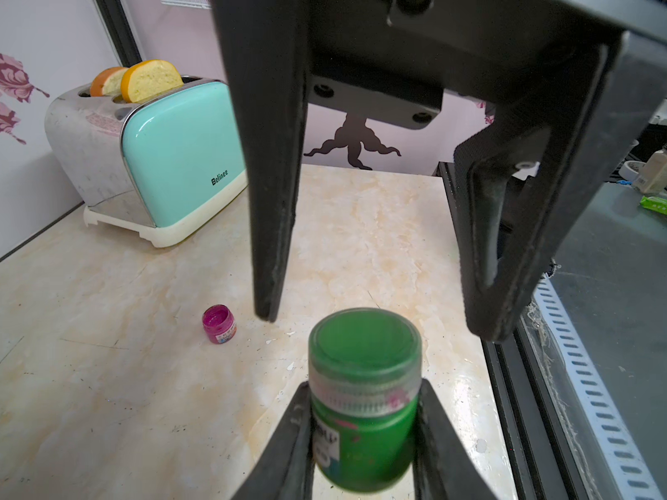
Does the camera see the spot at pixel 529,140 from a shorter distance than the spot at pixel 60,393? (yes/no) Yes
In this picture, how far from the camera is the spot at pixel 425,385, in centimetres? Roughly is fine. 8 cm
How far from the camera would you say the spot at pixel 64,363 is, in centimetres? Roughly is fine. 35 cm
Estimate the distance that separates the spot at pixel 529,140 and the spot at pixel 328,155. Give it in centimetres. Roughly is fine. 70 cm
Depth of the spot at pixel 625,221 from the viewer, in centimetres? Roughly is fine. 52 cm
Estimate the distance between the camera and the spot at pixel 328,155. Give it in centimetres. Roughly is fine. 75 cm
